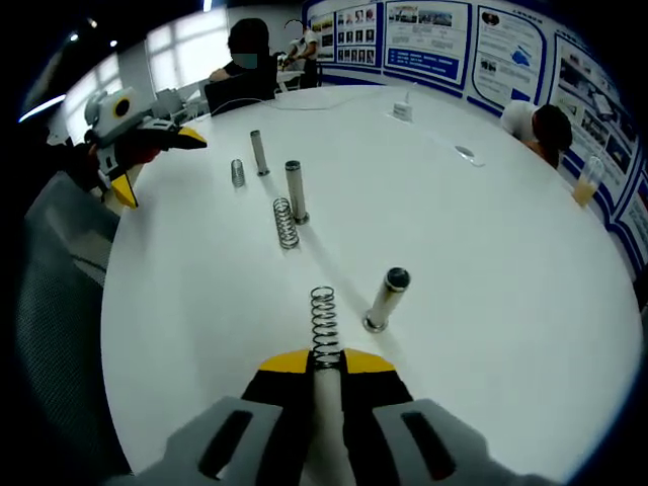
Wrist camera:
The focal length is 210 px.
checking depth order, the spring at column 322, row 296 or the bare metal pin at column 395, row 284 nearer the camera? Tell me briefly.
The bare metal pin, I think.

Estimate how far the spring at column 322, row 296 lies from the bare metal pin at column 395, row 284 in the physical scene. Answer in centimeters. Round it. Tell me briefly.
Roughly 7 cm in a straight line.

